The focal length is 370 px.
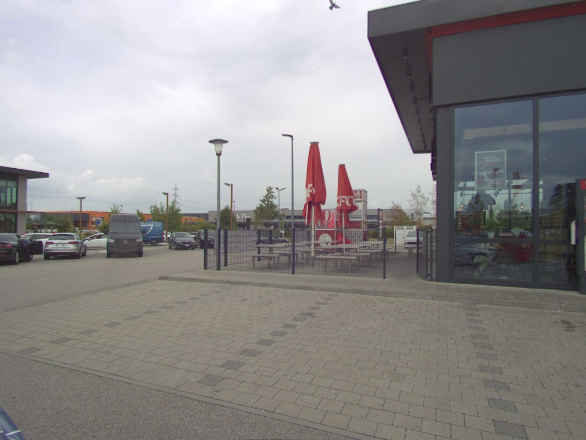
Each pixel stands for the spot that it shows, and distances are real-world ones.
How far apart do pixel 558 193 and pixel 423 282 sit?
1436 inches

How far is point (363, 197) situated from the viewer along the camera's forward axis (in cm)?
2234

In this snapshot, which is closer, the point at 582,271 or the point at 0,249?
the point at 582,271

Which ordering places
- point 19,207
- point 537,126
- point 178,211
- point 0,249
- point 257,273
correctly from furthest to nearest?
point 19,207
point 178,211
point 0,249
point 257,273
point 537,126

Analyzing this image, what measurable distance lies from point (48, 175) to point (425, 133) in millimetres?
50476

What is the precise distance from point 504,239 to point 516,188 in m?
26.0

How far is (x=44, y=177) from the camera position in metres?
48.4

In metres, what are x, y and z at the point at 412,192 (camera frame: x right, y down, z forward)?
(20.09, -4.57, 62.85)

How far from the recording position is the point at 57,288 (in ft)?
27.7

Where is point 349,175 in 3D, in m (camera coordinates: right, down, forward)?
(2.54, -1.97, 16.79)

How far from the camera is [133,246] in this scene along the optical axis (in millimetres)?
20669

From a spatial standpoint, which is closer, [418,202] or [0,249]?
[0,249]

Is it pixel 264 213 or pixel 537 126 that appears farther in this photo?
pixel 264 213

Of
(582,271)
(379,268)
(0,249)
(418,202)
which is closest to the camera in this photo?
(582,271)

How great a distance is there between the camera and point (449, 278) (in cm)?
867

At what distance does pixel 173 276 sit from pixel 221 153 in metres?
4.16

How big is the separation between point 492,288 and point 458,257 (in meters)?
1.18

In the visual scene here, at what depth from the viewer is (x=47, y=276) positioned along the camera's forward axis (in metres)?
11.3

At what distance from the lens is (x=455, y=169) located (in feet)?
28.7

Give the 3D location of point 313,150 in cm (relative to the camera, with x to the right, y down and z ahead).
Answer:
(69, -232, 1253)

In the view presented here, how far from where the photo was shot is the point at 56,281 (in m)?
9.76

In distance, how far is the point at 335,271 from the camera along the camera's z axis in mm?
10693

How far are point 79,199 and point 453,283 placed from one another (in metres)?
49.6
